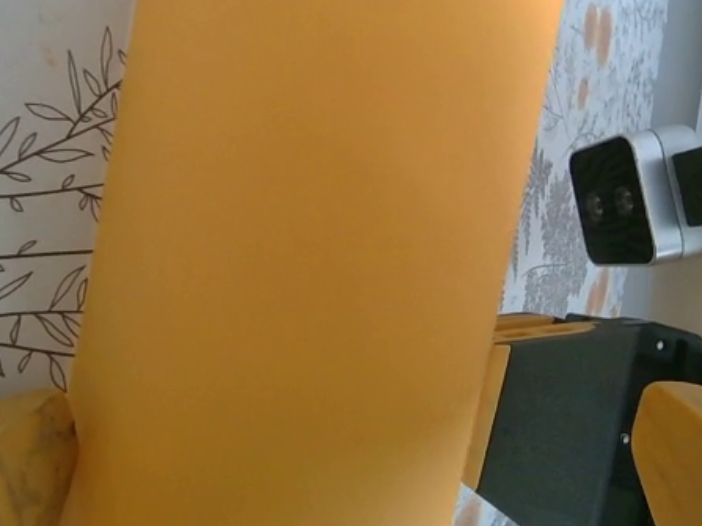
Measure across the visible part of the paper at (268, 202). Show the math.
Physical size: about 6.3 cm
Opposite edges: (111, 177), (509, 242)
Size in pixels = sqrt((509 - 111)^2 + (242 - 177)^2) = 403 px
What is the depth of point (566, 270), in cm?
39.3
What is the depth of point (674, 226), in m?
0.18
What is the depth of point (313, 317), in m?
0.08
